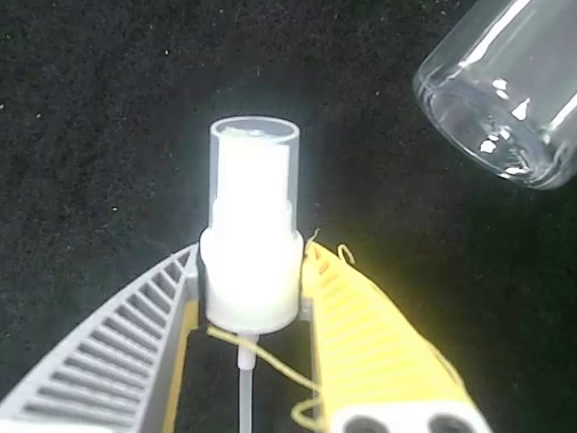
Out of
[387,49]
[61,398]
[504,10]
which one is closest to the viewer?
[61,398]

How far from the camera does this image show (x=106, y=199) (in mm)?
146

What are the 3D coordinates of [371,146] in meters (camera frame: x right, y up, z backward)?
(0.023, 0.019, -0.144)

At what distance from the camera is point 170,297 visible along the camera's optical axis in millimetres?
110

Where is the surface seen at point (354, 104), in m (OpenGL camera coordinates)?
(0.018, 0.031, -0.144)

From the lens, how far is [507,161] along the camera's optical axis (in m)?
0.13

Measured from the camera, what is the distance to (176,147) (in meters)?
0.14

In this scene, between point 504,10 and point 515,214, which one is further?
point 515,214

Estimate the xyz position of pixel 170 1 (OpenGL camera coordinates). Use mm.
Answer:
(-33, 61, -144)

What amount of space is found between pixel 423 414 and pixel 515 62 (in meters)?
0.07

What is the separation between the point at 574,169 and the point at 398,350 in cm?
6.0

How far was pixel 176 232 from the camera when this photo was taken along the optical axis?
0.15 m

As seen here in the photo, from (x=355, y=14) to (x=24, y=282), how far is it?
12.0 centimetres

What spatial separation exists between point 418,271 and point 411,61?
0.189 ft

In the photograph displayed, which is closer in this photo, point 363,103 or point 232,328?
point 232,328

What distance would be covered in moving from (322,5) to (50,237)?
0.10 metres

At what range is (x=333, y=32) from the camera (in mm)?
143

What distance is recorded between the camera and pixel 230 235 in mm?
116

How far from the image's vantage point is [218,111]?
0.14m

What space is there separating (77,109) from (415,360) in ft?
0.37

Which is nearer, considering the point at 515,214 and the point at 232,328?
the point at 232,328

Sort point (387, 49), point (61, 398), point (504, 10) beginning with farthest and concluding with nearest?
point (387, 49) → point (504, 10) → point (61, 398)

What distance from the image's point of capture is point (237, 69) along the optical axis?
0.14 meters
